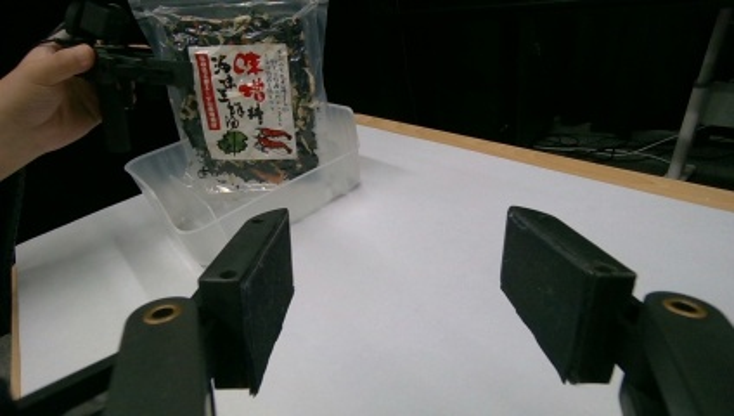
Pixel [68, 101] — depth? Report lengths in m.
About 0.375m.
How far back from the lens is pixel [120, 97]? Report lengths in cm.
The depth is 38.2cm.
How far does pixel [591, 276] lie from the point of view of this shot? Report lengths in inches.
Close to 2.6in.
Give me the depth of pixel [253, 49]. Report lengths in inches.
15.1in from the camera.
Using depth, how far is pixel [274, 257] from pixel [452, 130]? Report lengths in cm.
188.7cm
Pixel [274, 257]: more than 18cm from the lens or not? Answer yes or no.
no
